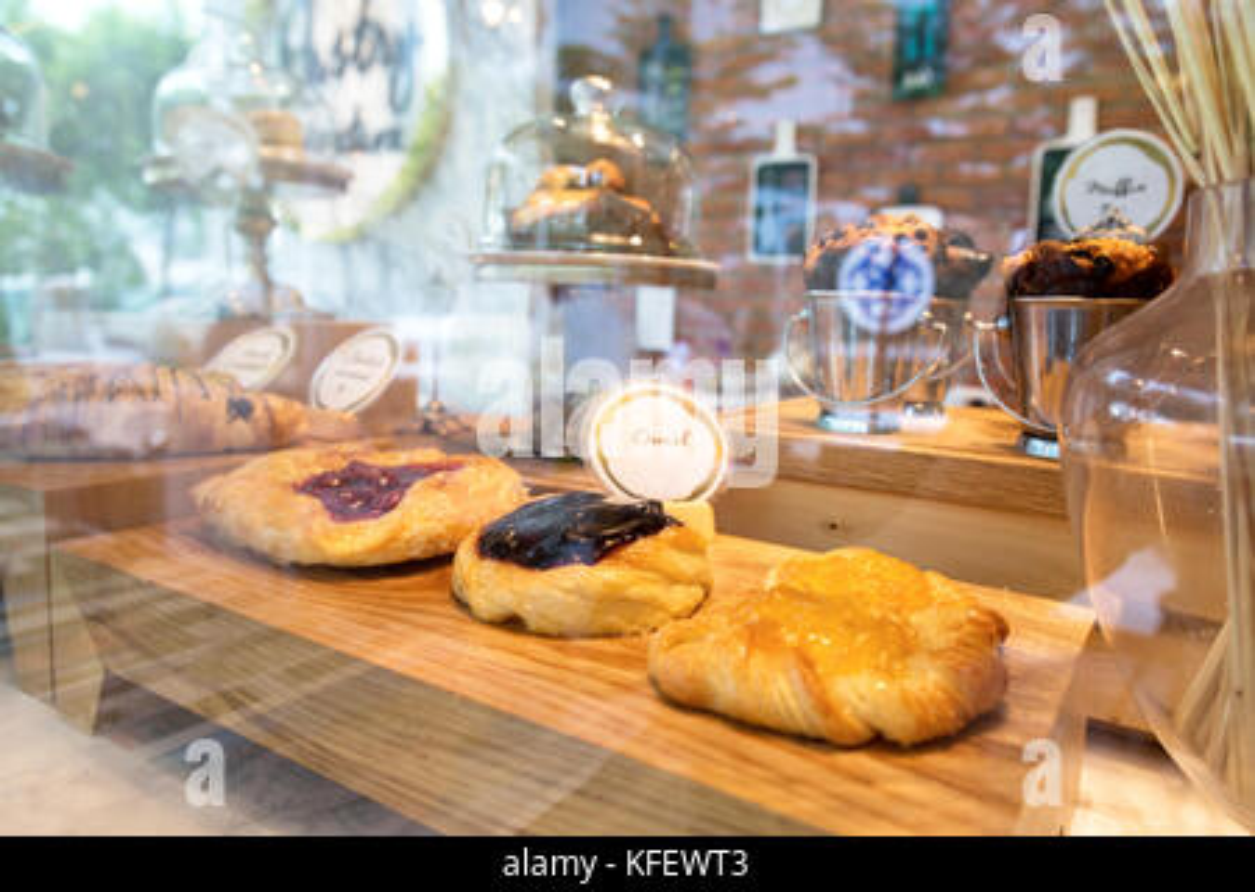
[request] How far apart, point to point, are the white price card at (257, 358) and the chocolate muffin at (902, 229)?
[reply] ~38.3 cm
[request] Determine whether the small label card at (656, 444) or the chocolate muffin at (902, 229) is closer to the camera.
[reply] the small label card
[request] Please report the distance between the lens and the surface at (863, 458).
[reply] ~50.8 cm
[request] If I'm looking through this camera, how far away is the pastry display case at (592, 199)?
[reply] ~66.6 cm
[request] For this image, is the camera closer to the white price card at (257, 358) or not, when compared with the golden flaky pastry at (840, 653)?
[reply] no
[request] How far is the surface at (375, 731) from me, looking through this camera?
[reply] ~38.8 cm
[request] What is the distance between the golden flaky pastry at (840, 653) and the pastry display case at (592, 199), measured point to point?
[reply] ~39.5 cm
